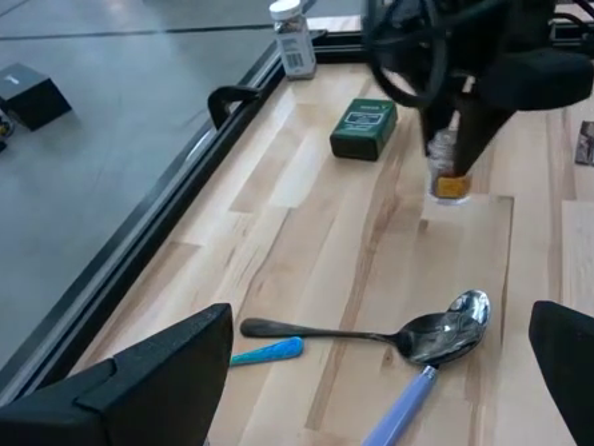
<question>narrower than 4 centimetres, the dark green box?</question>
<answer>No.</answer>
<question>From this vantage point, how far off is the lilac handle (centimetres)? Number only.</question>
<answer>31.4</answer>
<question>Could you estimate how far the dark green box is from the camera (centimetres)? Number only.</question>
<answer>50.1</answer>
